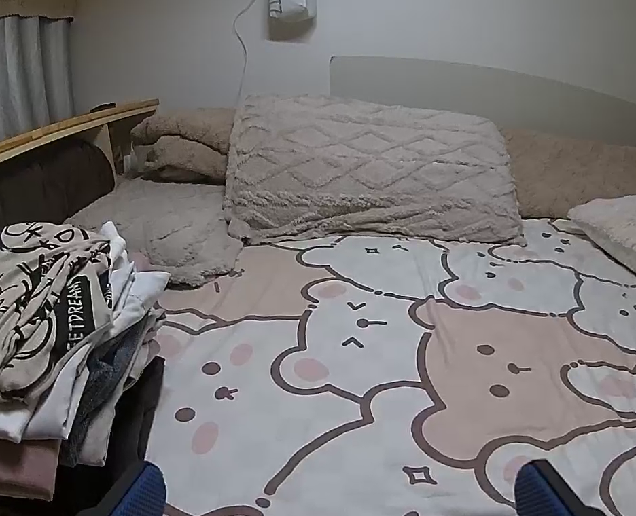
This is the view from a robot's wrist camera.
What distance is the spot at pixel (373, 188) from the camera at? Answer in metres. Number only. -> 0.905
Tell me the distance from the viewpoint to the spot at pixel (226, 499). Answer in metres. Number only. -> 0.325
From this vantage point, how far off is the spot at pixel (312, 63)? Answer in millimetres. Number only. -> 1203
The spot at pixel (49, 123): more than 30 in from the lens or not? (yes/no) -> yes
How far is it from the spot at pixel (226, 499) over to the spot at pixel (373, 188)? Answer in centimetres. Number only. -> 71.7
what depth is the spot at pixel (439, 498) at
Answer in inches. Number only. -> 12.4
